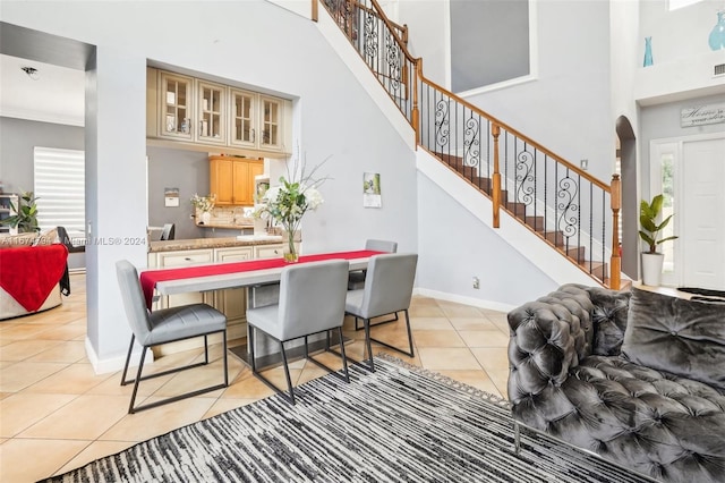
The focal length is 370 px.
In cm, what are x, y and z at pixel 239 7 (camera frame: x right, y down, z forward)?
(-116, -222, 352)

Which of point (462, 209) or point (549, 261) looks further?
point (462, 209)

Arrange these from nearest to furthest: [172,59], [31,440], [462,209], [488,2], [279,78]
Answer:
[31,440], [172,59], [279,78], [462,209], [488,2]

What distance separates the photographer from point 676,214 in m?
5.96

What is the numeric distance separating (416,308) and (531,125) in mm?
3213

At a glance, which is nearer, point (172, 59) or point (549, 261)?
point (172, 59)

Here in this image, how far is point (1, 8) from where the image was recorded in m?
2.37

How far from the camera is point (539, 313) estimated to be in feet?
5.68

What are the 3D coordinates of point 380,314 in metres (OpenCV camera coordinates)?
(0.14, 0.57, 2.88)

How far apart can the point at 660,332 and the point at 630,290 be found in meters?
0.30

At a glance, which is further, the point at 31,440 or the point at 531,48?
the point at 531,48

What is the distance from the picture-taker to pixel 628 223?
5867 mm

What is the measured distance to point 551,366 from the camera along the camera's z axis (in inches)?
65.9

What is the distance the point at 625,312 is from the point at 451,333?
1.75 metres

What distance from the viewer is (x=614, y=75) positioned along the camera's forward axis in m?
4.76

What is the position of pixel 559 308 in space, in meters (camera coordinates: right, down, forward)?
(0.97, 0.33, 1.83)

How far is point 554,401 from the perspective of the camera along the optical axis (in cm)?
166

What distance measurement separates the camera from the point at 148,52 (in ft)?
9.80

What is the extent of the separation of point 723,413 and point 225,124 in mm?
3967

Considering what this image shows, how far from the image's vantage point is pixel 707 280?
18.9 ft

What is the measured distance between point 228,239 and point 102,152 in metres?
1.27

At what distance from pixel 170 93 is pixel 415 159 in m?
3.19

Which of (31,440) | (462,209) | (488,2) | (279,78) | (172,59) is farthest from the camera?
(488,2)
